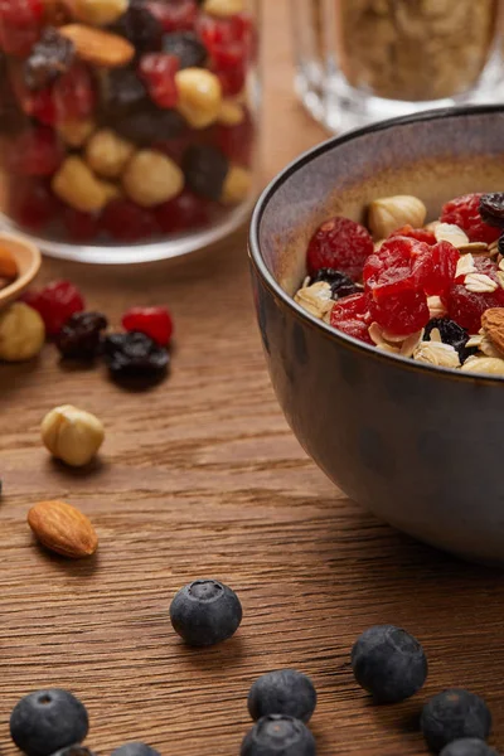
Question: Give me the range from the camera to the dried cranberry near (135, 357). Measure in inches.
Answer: Approx. 18.7 in.

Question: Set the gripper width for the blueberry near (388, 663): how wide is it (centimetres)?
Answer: Approx. 1.5 cm.

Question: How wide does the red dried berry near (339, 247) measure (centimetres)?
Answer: Approx. 1.5 cm.

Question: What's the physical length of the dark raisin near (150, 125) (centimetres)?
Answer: Approx. 1.9 cm.

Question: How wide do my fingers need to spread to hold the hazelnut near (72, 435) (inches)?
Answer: Approx. 0.5 in.

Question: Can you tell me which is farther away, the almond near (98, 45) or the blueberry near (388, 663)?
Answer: The almond.

